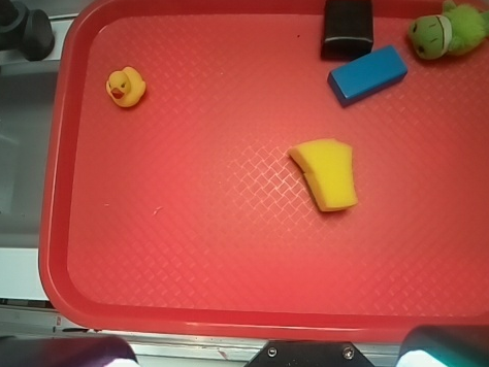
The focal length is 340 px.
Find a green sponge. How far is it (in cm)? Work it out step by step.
Position in the image: (455, 31)
Edge pixels: (415, 52), (480, 12)
Size in the image = √((480 − 415)² + (52 − 12)²) = 76 px
Real size ≈ 6.3 cm
Distance = focal length × real size / size in the image = 340 × 6.3 / 76 = 28.2 cm
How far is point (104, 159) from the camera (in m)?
0.294
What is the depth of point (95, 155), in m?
0.295
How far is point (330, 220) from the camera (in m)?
0.282
